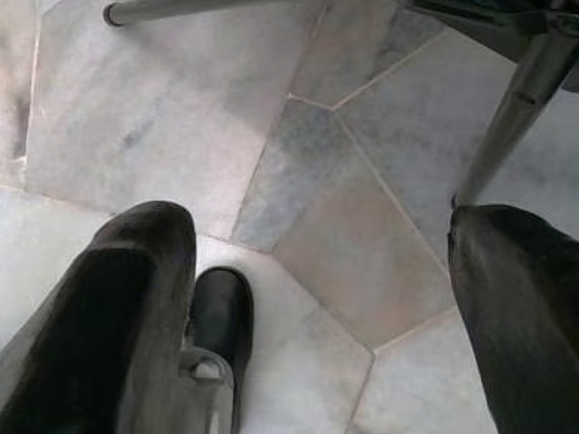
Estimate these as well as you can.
Along the camera's viewing axis, the floor at x=171, y=98 is 26 inches out.
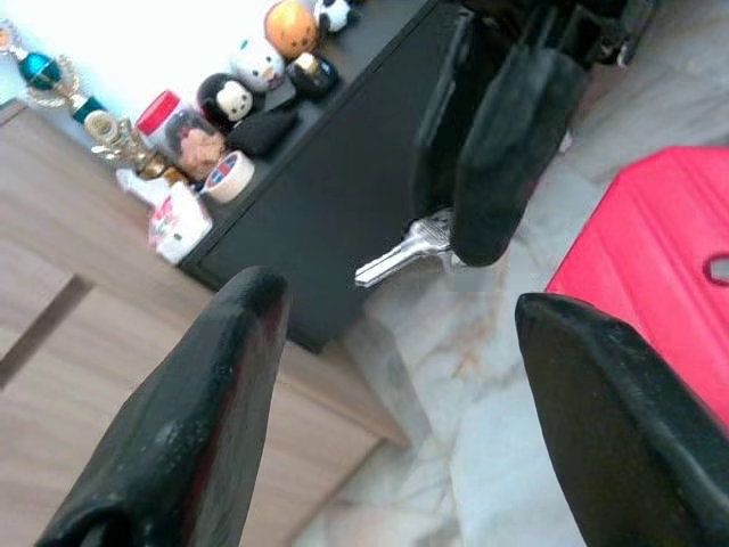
Along the camera's viewing axis, the key at x=401, y=252 is 6 inches out.
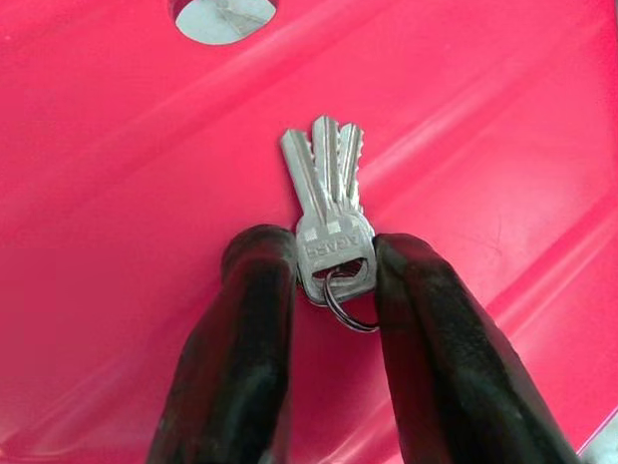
Along the camera's viewing axis, the keys at x=330, y=207 is 4 inches out.
